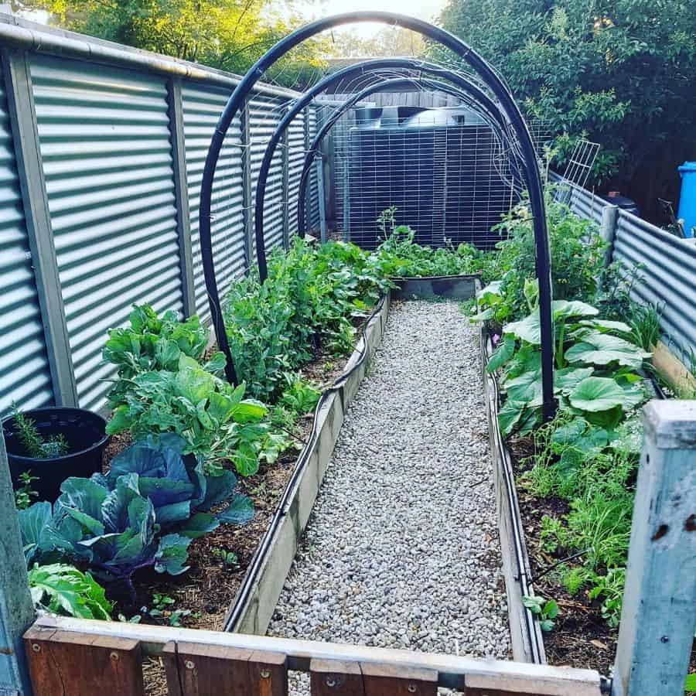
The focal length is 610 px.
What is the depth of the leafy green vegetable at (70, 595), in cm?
165.8
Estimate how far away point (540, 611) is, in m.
2.053
